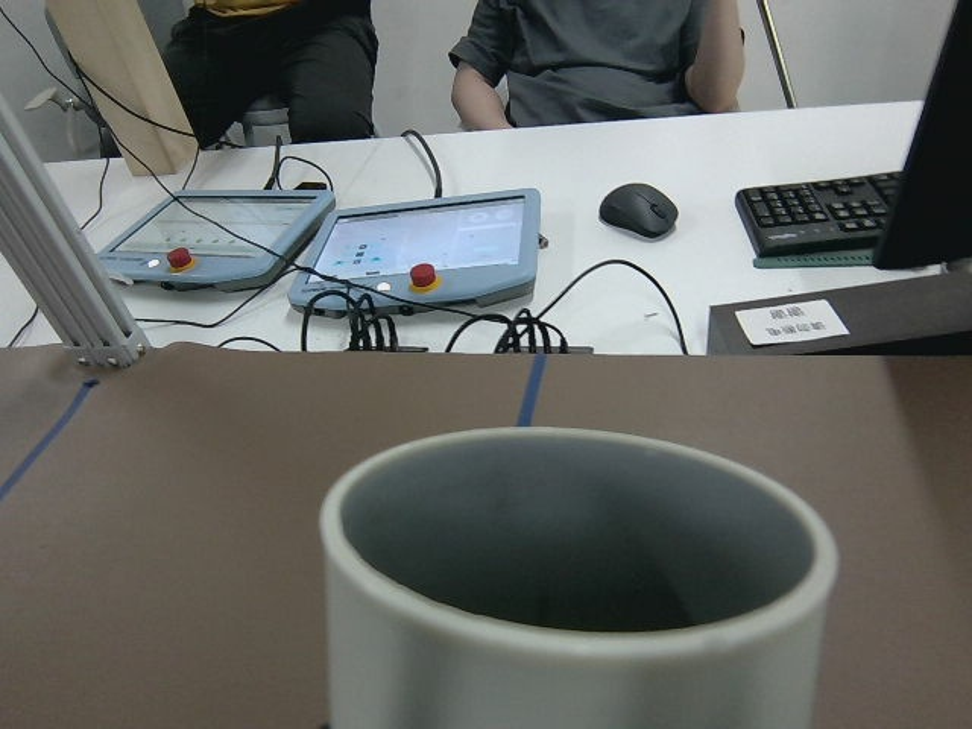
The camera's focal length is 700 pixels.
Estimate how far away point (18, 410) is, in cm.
62.5
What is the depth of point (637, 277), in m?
0.806
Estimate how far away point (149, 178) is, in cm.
126.3
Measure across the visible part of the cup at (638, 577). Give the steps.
Physical span: about 7.6 cm
Edge pixels: (327, 577), (834, 577)
Span in the image = 834 - 327 = 507 px
